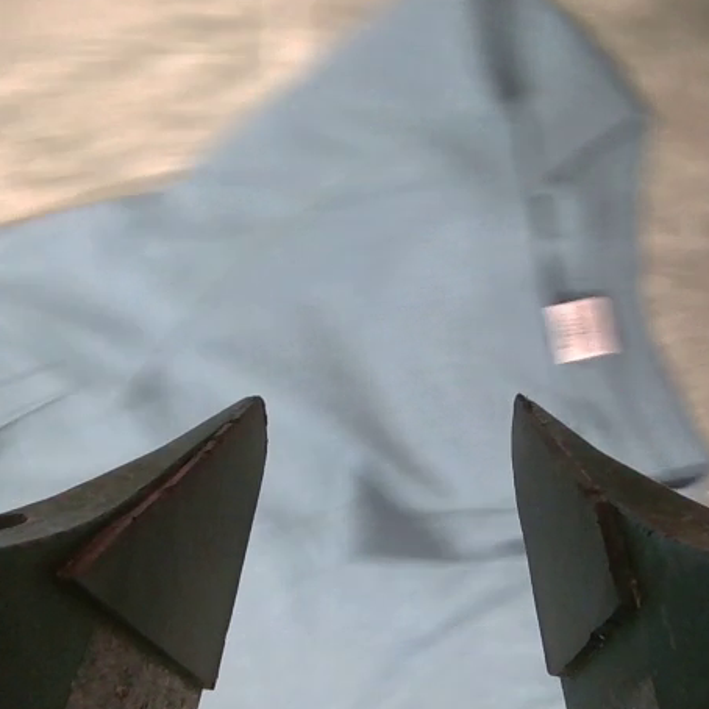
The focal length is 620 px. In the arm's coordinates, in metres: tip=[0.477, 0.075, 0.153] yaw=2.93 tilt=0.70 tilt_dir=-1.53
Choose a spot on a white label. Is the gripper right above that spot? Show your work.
White label: pixel (580, 327)
Going straight down, the gripper lands at: (460, 317)
Gap right in the picture ≈ 0.053 m
Gap up in the picture ≈ -0.003 m
Picture right, in the arm's axes = (cos(yaw), sin(yaw)) = (cos(2.93), sin(2.93)) = (-0.978, 0.210)
Picture up, in the arm's axes = (-sin(yaw), cos(yaw)) = (-0.210, -0.978)
Move = gap right × picture right + gap up × picture up = 0.053 × (-0.978, 0.210) + (-0.003) × (-0.210, -0.978) = (-0.051, 0.014) m
Target = tip + move = (0.477, 0.075) + (-0.051, 0.014) = (0.426, 0.089) m
Length of the move = √((-0.051)² + 0.014²) = 0.053 m
Lined up (within 0.02 m)? 0.053 ≥ 0.02, so no
